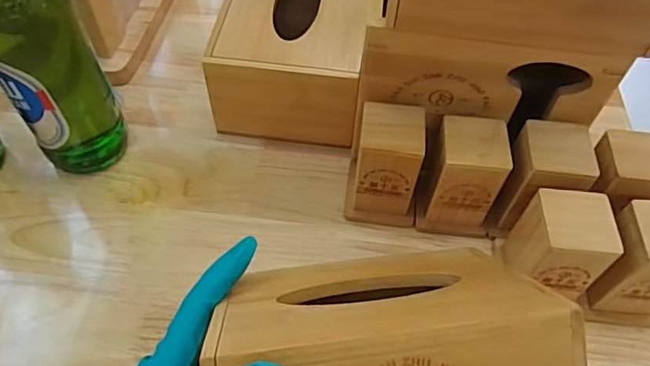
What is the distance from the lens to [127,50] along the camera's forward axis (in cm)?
48.8

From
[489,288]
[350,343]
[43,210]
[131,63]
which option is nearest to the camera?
[350,343]

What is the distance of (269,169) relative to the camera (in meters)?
0.44

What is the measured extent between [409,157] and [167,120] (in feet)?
0.77

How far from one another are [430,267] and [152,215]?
0.22 meters

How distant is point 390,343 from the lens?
0.21m

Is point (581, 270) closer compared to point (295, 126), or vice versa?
point (581, 270)

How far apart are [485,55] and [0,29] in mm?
300

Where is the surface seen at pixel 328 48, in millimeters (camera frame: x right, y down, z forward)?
(3, -104, 396)

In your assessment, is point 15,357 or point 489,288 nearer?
point 489,288

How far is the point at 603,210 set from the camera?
32.1 cm

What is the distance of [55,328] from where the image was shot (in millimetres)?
355

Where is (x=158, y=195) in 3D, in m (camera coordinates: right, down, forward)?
(-0.135, 0.010, 0.417)

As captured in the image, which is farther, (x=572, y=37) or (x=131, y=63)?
(x=131, y=63)

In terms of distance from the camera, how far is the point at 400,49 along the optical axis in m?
0.33

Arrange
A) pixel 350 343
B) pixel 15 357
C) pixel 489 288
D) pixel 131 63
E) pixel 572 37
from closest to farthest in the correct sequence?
pixel 350 343
pixel 489 288
pixel 572 37
pixel 15 357
pixel 131 63

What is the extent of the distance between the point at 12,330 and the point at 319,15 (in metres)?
0.32

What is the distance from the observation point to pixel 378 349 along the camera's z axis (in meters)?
0.21

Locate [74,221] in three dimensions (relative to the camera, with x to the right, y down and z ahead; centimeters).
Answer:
(-19.4, 3.0, 39.8)

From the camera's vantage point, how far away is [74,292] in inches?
14.51

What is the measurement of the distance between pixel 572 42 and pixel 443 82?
8.2 cm

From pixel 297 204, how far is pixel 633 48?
0.25 metres

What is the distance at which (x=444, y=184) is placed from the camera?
1.181ft
